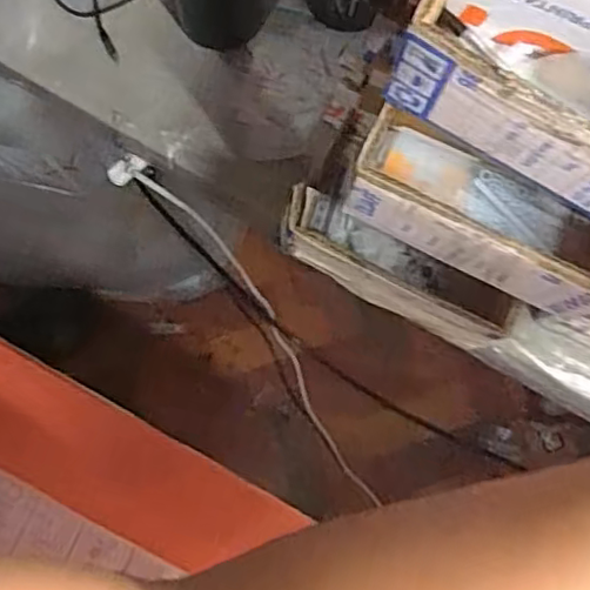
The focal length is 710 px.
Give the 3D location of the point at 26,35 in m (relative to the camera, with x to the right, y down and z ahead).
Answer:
(-0.249, -0.239, 0.618)

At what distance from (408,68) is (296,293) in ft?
3.631

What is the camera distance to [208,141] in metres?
0.609

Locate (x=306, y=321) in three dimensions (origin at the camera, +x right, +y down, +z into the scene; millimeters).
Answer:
(21, 43, 1399)

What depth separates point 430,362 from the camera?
1.343 meters

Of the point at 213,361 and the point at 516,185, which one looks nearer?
the point at 516,185

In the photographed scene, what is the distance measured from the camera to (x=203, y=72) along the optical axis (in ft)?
2.021

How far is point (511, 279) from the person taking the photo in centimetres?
40.2

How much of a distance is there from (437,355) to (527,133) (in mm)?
1055

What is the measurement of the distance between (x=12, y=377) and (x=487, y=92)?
0.330 meters

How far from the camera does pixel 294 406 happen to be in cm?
133.7

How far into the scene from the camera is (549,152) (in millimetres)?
312

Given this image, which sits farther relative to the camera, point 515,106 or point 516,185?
point 516,185

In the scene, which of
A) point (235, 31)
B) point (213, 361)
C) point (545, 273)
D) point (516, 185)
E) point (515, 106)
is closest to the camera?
point (515, 106)

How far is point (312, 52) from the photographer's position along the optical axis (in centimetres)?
62.5

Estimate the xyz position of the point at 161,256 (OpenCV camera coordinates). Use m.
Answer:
(-0.216, -0.066, 1.143)

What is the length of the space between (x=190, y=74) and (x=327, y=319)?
0.833m

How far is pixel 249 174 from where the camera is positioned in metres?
0.605

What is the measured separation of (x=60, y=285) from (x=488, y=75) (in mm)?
1039

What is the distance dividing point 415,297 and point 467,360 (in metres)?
0.921

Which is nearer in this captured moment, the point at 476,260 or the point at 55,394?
the point at 476,260

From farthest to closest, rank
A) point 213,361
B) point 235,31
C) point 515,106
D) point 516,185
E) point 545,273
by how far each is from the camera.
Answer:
point 213,361 > point 235,31 > point 516,185 > point 545,273 > point 515,106

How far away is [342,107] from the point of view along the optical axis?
1.580 ft
